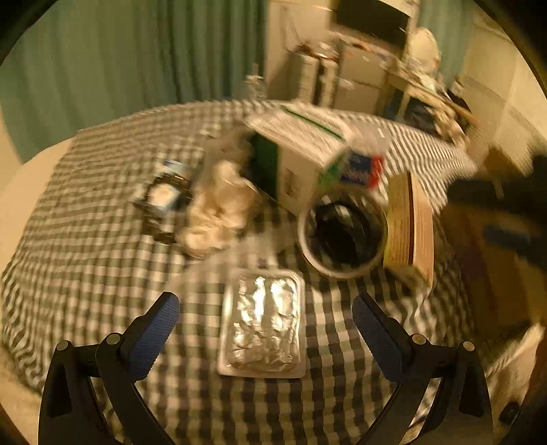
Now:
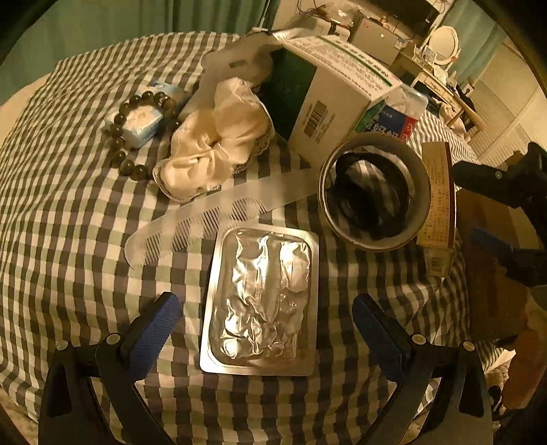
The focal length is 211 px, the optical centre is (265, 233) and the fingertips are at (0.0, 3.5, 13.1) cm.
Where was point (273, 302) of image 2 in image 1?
[269, 323]
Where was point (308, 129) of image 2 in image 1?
[286, 190]
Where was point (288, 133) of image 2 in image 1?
[275, 194]
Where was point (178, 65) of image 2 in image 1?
[184, 141]
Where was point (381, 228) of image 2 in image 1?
[358, 259]
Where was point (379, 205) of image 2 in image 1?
[356, 239]
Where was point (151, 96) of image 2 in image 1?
[168, 177]
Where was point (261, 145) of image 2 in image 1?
[254, 210]
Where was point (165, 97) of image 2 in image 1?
[179, 178]
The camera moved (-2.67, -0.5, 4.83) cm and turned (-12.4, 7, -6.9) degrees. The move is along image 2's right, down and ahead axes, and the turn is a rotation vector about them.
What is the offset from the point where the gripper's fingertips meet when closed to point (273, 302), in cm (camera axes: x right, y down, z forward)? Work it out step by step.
In image 1: (269, 323)
Lens distortion: small
Without the rotation = (269, 323) rotated by (12.4, -7, 6.9) degrees = (236, 272)
Parallax in x = 236 − 273 = -37 px
Pixels from centre = 236 − 265 = -29 px
Depth = (focal length × move right − pixels from centre × move ahead) / parallax = (211 × (-2.67) − (-29) × 4.83) / (-37) = (-563.37 − (-140.07)) / (-37) = -423.3 / (-37) = 11.4 cm
Right of the camera ≈ 0.5 cm
Down from the camera ≈ 3.9 cm
From the fingertips = (right, down, depth) − fingertips = (0.5, 3.9, 11.4) − (0.0, 3.5, 13.1) = (0.5, 0.4, -1.7) cm
Between the fingers? yes
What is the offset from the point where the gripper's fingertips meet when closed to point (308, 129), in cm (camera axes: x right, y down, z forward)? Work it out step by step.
In image 1: (286, 190)
Lens distortion: too large to triangulate
Estimated depth ≈ 13.7 cm
Right of the camera ≈ 3.1 cm
Down from the camera ≈ -7.6 cm
From the fingertips = (right, down, depth) − fingertips = (3.1, -7.6, 13.7) − (0.0, 3.5, 13.1) = (3.1, -11.1, 0.6) cm
Between the fingers? no
